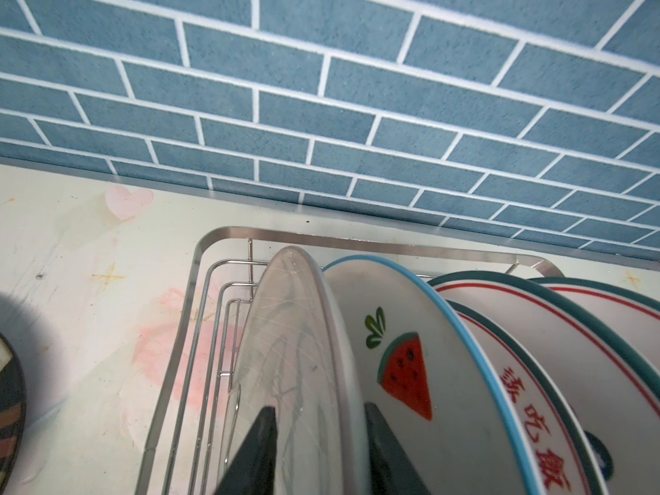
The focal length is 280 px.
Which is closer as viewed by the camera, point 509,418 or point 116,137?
point 509,418

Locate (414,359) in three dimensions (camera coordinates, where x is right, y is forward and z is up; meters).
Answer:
(0.037, 0.124, -0.047)

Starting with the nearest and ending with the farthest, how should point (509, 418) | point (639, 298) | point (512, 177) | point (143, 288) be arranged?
point (509, 418) → point (639, 298) → point (143, 288) → point (512, 177)

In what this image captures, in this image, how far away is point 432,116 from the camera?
0.986ft

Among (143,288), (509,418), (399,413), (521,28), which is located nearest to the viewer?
(509,418)

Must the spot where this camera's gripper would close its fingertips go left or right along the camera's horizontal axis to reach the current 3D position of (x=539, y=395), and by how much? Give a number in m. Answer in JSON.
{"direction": "right", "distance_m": 0.101}

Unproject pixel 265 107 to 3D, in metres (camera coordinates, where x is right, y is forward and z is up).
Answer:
(-0.068, 0.292, 0.135)

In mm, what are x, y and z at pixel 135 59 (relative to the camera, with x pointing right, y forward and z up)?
(-180, 253, 162)

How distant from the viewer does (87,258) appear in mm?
279

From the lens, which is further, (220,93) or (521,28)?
(220,93)

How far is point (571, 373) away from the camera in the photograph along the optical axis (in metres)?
0.13

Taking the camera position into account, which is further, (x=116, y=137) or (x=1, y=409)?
(x=116, y=137)

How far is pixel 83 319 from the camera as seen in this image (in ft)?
0.82

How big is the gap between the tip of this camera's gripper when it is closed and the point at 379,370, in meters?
0.06

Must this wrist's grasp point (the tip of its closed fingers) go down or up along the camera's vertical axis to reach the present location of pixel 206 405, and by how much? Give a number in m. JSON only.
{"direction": "down", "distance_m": 0.078}

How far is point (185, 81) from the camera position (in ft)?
0.89

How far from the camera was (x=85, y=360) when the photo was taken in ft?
0.77

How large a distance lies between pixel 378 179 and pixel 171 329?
11.36 inches

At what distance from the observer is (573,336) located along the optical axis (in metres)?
0.13

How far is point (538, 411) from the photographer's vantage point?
0.423 ft

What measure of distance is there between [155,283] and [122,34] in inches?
8.39

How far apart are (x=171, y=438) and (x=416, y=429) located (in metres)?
0.21

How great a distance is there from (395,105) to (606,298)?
0.730ft

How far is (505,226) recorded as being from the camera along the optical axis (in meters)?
0.44

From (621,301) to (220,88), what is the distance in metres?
0.34

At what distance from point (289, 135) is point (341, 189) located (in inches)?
3.96

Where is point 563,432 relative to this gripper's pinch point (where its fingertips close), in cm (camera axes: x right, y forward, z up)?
(10.4, 2.7, -1.8)
